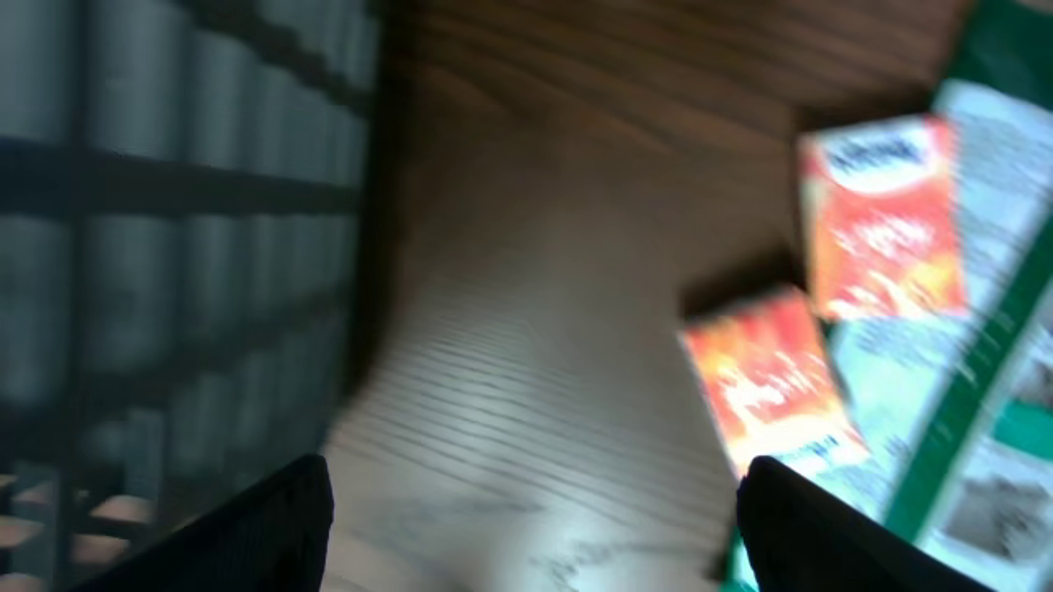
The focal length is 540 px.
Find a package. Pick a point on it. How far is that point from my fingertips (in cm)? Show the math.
Where the fingertips would meet: at (525, 486), depth ≈ 9.5 cm
Package: at (879, 165), depth ≈ 20.4 cm
Ahead = object depth − fingertip depth = 20.4 − 9.5 = 10.9 cm
Right of the fingertips ≈ 13.6 cm
Down from the fingertips ≈ -8.5 cm
Total distance = √(ahead² + right² + down²) = √(10.9² + 13.6² + (-8.5)²) = 19.4 cm
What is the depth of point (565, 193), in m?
0.25
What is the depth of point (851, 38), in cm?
22.7
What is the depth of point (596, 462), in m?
0.26
